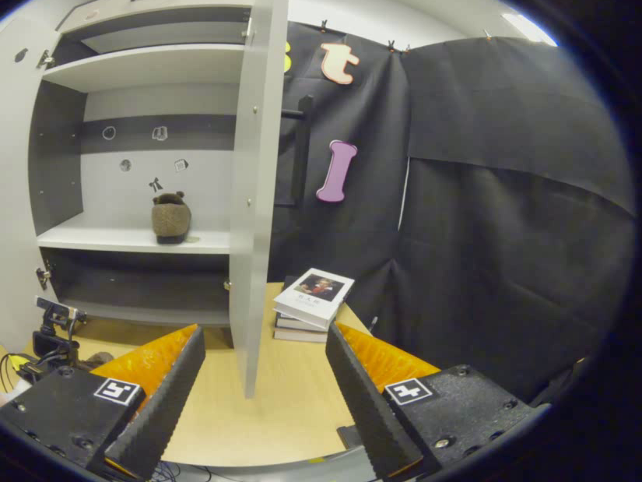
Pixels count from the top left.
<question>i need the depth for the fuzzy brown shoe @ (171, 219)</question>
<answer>It's roughly 40.8 cm from the lens.</answer>
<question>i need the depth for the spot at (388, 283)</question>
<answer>It's roughly 129.3 cm from the lens.</answer>
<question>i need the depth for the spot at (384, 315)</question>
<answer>It's roughly 129.9 cm from the lens.</answer>
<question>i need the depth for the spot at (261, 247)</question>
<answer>It's roughly 21.4 cm from the lens.</answer>
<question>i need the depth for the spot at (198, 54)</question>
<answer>It's roughly 31.3 cm from the lens.</answer>
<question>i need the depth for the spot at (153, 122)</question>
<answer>It's roughly 50.8 cm from the lens.</answer>
